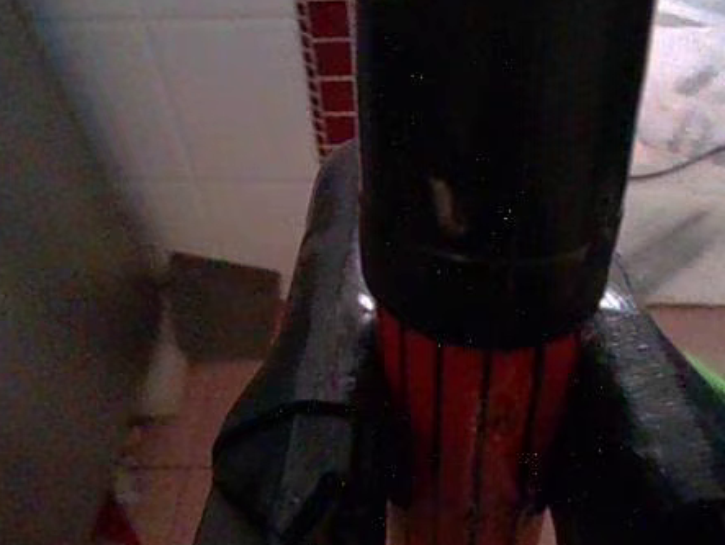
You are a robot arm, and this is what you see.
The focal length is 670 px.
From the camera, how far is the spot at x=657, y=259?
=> It's about 107.3 cm away.
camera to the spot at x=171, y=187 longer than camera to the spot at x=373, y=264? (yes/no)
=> Yes
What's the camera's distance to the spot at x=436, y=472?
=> 7.1 cm from the camera.
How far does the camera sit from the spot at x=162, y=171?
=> Somewhere near 91.0 cm.
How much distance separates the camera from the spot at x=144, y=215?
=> It's 96.5 cm away.
